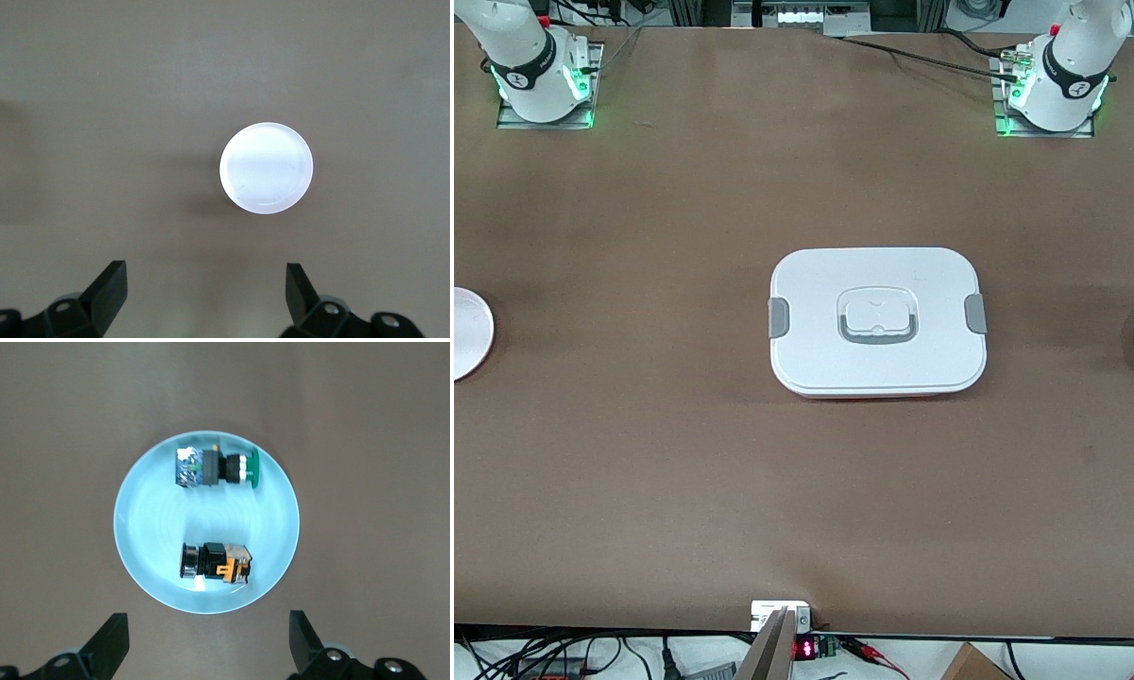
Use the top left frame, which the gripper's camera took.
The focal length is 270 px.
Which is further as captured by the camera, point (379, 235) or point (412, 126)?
point (379, 235)

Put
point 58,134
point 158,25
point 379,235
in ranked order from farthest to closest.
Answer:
point 379,235
point 58,134
point 158,25

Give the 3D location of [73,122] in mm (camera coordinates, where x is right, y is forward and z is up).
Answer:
(-303, 535, 95)

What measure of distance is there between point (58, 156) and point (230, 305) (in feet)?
1.629

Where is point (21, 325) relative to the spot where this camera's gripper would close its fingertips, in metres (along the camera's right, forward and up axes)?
(-0.067, -0.061, 0.001)

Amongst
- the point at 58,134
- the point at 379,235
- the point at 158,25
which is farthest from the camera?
the point at 379,235

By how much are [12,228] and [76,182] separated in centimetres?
18.3

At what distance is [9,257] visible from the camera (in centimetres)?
59.6

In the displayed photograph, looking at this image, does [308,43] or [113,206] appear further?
[113,206]

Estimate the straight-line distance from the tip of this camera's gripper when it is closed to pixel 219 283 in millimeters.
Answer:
491

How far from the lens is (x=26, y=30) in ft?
1.636

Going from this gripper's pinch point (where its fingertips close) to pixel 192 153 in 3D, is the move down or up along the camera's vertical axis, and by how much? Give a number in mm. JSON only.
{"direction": "up", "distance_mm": 93}

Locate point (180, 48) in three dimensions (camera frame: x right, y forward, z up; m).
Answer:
(-0.086, 0.508, 0.228)

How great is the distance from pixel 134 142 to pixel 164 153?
0.211 ft

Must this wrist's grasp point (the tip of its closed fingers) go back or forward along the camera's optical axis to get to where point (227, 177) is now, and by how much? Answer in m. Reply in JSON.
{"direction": "forward", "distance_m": 0.389}

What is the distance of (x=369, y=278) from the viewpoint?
0.612 metres

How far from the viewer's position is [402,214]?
581 millimetres

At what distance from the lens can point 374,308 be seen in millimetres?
628

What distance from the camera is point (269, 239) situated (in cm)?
59.2

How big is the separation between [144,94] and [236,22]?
219 mm

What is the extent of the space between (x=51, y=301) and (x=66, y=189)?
0.278 m

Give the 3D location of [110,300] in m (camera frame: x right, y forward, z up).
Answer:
(-0.056, 0.129, -0.062)

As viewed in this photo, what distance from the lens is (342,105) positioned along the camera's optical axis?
53.2 centimetres

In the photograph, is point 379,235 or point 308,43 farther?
point 379,235

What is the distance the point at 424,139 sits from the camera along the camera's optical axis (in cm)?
54.7

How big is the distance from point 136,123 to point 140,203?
0.168 m

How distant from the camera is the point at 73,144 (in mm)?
544
